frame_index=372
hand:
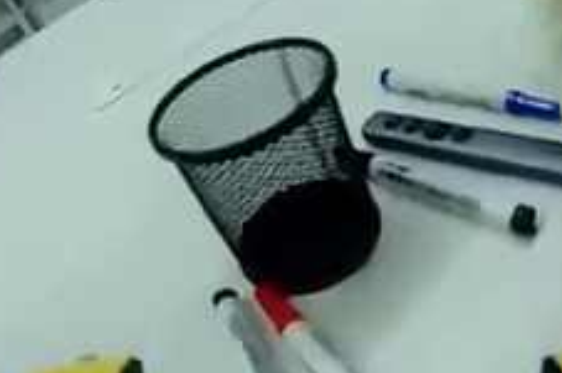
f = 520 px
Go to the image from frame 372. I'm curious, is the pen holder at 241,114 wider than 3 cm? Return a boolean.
true

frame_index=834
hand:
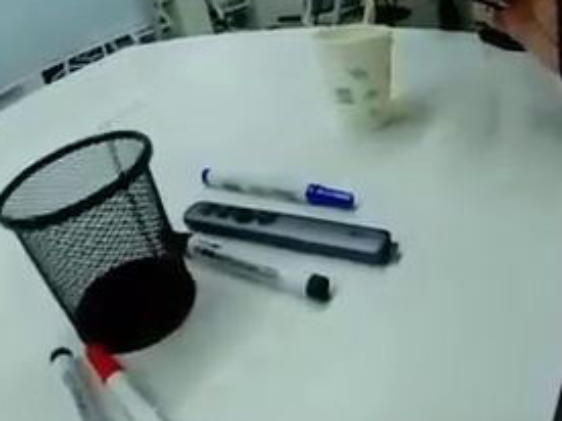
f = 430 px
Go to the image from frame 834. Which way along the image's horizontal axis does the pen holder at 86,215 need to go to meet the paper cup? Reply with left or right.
right

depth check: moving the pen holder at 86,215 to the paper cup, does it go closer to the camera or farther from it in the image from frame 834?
farther

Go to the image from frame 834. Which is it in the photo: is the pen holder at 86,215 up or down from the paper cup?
down

